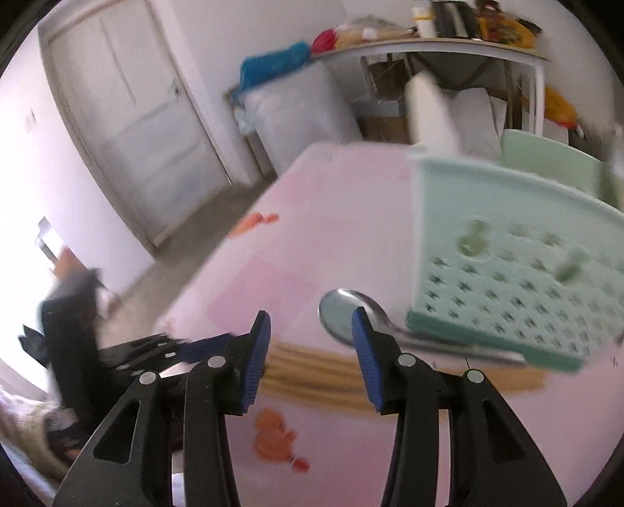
### State how much farther from the camera point (403, 138) is than the steel spoon near (337, 314). Use cm. Reply in plain English.
Behind the steel spoon near (337, 314), at a greater camera distance, sits point (403, 138), by 93.9 cm.

### what is distance of point (149, 378) to the camera
Use cm. Reply in plain English.
Looking through the camera, point (149, 378) is about 6.3 cm away.

### Work out how far point (344, 326) is from the camera's viewpoint. Use cm. Reply in plain English.
Point (344, 326) lies at roughly 19.2 cm from the camera.

### Distance of point (133, 300) from the lens? Use cm. Reply in plain English.
Point (133, 300) has a depth from the camera of 120.7 cm.

### How much farther than point (142, 345) is point (191, 108) from the camera? Use cm. Reply in plain English.
The depth offset of point (191, 108) relative to point (142, 345) is 119.0 cm.

### Give the 3D distance separating the steel spoon near (337, 314) and point (344, 326). Use cm. Reply in plain English.
Measured in 3D, the distance from the steel spoon near (337, 314) to point (344, 326) is 1.4 cm.

